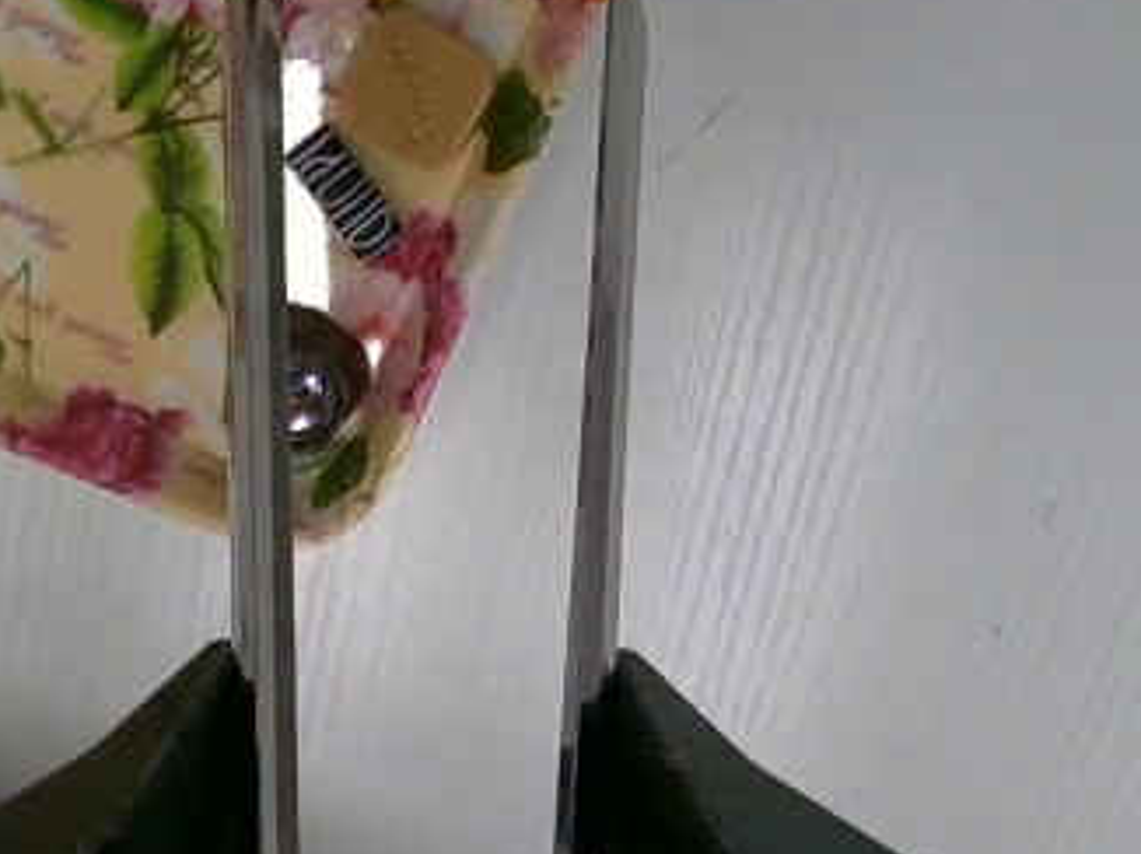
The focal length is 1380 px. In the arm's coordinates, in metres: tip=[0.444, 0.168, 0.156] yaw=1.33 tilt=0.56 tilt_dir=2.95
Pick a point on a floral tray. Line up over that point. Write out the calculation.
Floral tray: at (22, 330)
Going straight down, the gripper lands at: (453, 383)
Gap right in the picture ~ -0.088 m
Gap up in the picture ~ 0.010 m
Picture right, in the arm's axes = (cos(yaw), sin(yaw)) = (cos(1.33), sin(1.33)) = (0.238, 0.971)
Picture up, in the arm's axes = (-sin(yaw), cos(yaw)) = (-0.971, 0.238)
Move = gap right * picture right + gap up * picture up = -0.088 * (0.238, 0.971) + 0.010 * (-0.971, 0.238) = (-0.031, -0.083) m
Target = tip + move = (0.444, 0.168) + (-0.031, -0.083) = (0.413, 0.085) m
Distance to move = sqrt((-0.031)**2 + (-0.083)**2) = 0.089 m
Lined up already (within 0.02 m)? 0.089 >= 0.02, so no
